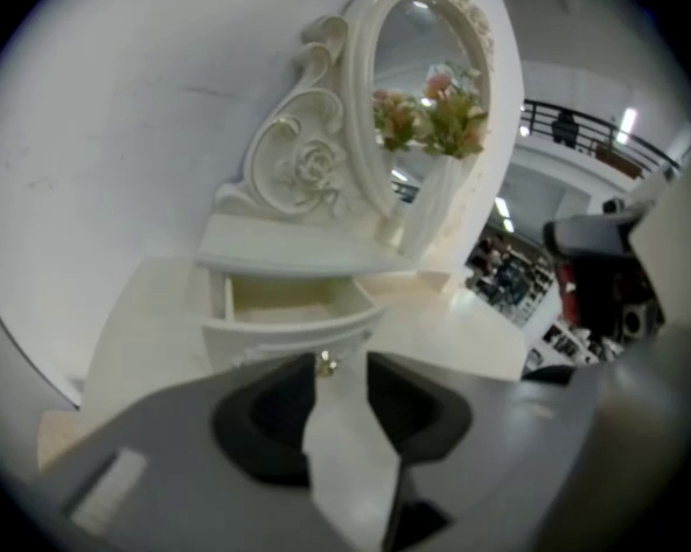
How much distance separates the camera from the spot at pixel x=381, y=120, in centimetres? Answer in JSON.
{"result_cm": 30}
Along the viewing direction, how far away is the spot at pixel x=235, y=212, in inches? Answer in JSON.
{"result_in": 8}
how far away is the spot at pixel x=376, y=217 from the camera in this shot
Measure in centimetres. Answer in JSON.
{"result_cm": 35}
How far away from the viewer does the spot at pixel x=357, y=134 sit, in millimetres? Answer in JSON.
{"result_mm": 218}
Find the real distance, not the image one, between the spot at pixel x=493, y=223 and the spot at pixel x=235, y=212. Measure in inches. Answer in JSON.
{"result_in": 241}
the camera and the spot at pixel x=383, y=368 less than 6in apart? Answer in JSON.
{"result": true}
